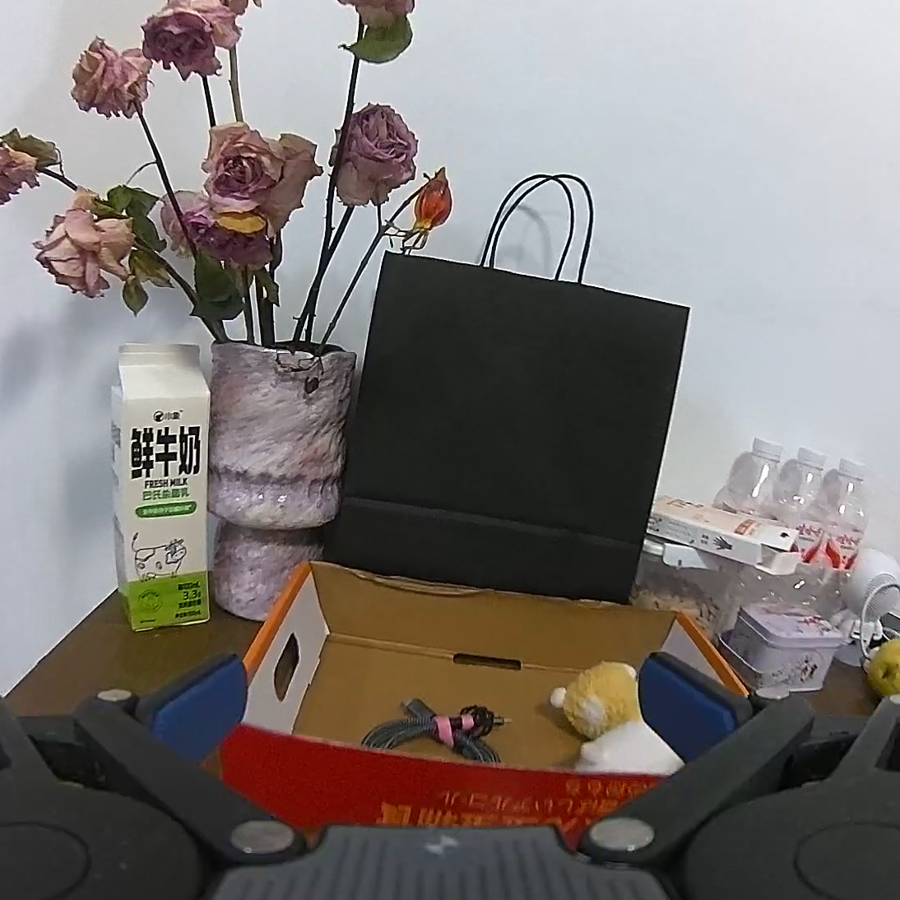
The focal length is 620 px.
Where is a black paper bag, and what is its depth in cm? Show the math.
Location: (513, 444)
Endpoints: (365, 354), (671, 416)
Size in the image = √((671 − 365)² + (416 − 354)²) = 312 px
True size ≈ 24.9 cm
Depth = focal length × true size ÷ size in the image = 620 × 24.9 ÷ 312 = 49.5 cm
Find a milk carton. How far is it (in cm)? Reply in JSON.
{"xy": [164, 494], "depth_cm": 44.9}
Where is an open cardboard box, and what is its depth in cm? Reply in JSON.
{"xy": [489, 616], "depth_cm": 50.5}
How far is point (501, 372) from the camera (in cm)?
47.2
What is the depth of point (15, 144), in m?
0.342
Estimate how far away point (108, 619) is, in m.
0.473
